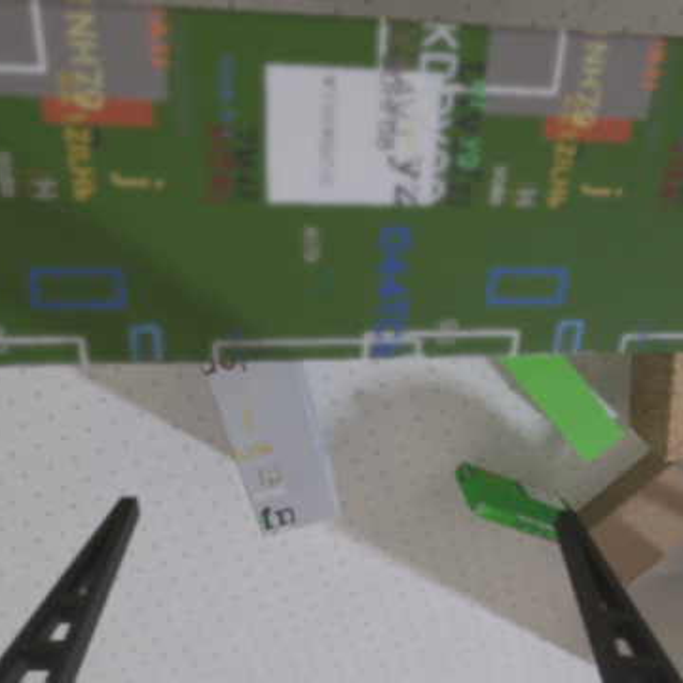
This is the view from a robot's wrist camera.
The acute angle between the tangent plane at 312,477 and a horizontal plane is 0 deg.
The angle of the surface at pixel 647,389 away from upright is 0 deg.
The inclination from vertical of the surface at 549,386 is 90 deg.
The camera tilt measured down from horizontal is 65 deg.
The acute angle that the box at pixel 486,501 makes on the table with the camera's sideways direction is 27 deg.
